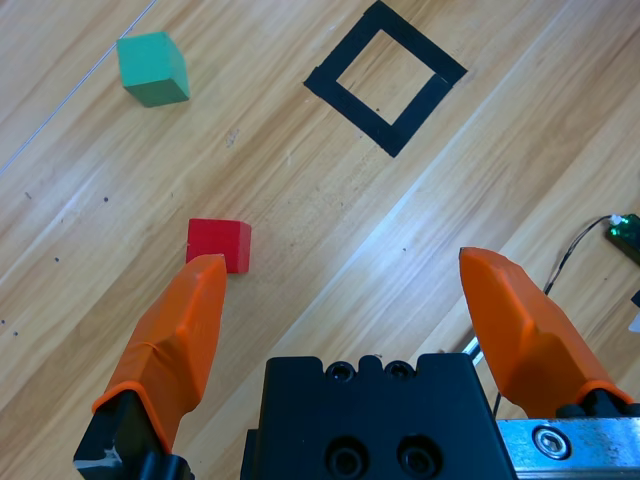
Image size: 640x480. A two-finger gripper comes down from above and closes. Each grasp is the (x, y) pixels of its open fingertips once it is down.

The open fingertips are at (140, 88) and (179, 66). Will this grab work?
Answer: No

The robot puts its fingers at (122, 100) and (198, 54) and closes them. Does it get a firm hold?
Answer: Yes

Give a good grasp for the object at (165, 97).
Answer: [[116, 68], [204, 87]]

